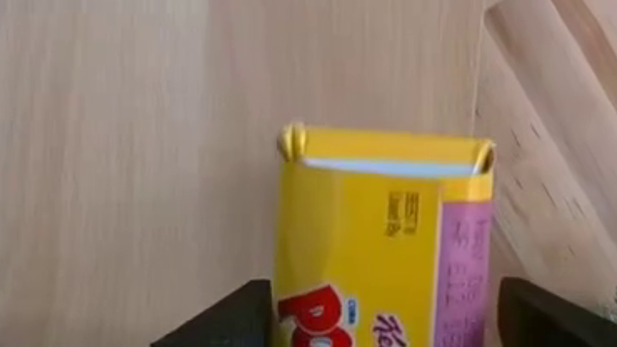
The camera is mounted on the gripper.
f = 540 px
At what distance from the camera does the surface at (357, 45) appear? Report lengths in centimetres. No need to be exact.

21 centimetres

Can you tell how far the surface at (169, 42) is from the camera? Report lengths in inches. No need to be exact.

9 inches

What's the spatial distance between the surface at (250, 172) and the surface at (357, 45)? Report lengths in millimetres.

65 millimetres

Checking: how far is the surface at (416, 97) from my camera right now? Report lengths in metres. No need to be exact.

0.21 metres

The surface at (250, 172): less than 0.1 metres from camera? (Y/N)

N

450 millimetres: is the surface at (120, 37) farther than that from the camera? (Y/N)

N

